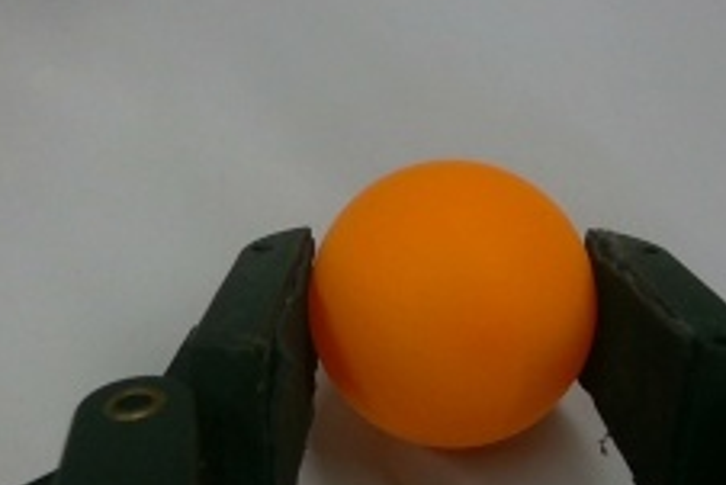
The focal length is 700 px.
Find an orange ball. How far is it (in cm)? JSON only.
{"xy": [451, 271], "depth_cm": 7.2}
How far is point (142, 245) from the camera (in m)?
0.13
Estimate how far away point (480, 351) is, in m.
0.07
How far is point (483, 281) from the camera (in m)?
0.07
